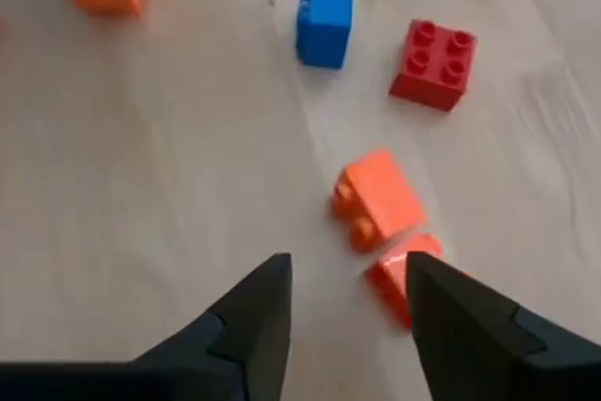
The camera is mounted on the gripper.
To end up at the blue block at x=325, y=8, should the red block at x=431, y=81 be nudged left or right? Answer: left
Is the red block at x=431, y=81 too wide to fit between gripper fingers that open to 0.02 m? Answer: yes
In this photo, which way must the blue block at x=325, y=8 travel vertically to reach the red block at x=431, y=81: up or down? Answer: down
